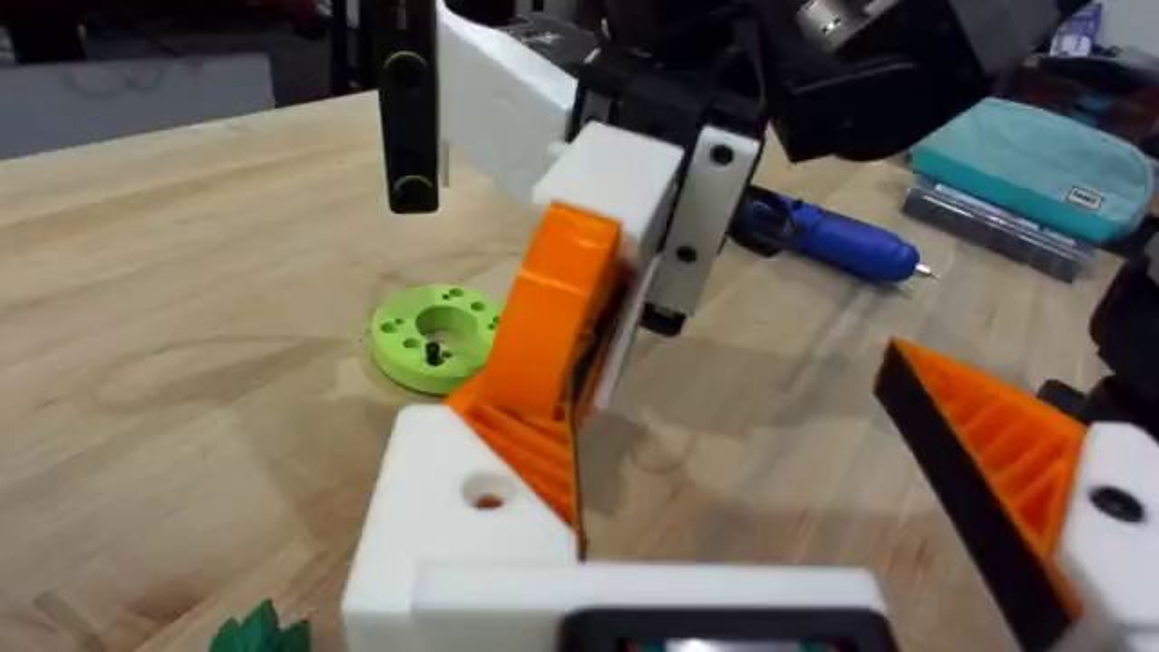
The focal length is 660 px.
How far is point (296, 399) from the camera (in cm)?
36.3
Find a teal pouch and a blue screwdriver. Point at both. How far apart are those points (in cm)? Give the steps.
Teal pouch: at (1016, 154), depth ≈ 71.3 cm
Blue screwdriver: at (779, 223), depth ≈ 61.0 cm
Gap across the image ≈ 30.3 cm
Depth gap = 71.3 - 61.0 = 10.3 cm
Total distance = √(gap across the image² + depth gap²) = √(30.3² + 10.3²) = 32.0 cm
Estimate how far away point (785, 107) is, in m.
0.27
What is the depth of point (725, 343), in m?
0.49
